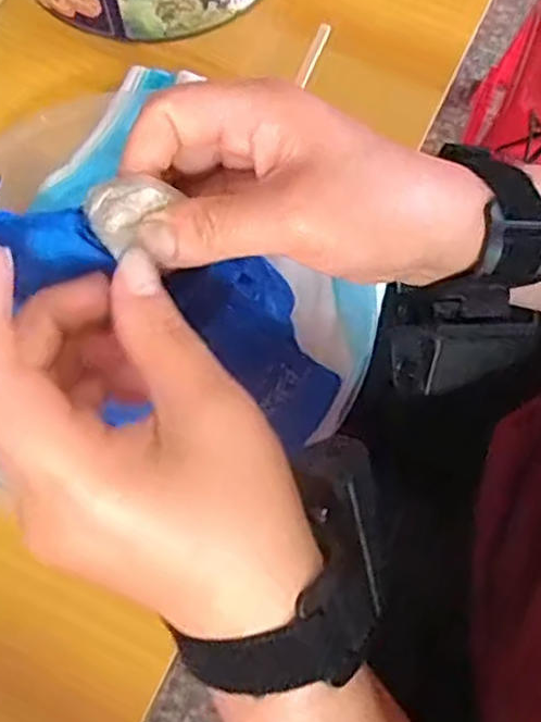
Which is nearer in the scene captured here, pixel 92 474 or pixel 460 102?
pixel 92 474

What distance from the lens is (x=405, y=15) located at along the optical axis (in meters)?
0.49

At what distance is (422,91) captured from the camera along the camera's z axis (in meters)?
0.47

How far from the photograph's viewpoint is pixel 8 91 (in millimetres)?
458

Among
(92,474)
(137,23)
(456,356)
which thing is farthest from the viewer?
(137,23)

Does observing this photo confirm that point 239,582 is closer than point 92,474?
No

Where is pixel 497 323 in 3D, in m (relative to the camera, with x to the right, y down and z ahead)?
(0.095, -0.016, 0.319)

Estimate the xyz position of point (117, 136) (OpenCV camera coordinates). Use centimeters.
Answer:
(-9.0, -13.2, 43.8)

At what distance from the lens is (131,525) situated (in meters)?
0.23

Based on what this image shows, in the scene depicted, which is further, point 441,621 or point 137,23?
point 137,23

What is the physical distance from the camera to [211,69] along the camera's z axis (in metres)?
0.47

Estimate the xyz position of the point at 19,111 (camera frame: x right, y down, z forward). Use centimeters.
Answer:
(-15.6, -15.4, 45.8)

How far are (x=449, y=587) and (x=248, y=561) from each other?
19.4 cm

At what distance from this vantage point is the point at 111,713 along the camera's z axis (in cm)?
38.3

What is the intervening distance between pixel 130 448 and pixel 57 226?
0.09 metres

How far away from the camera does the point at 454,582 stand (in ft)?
1.32

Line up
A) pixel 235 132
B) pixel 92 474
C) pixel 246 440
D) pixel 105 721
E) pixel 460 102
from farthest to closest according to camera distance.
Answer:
pixel 460 102
pixel 105 721
pixel 235 132
pixel 246 440
pixel 92 474

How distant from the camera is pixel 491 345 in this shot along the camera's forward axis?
32.0 centimetres

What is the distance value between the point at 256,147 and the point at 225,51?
0.24 m

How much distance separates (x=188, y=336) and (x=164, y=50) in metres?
0.28

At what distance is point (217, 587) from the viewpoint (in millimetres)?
244

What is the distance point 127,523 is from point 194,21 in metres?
0.35
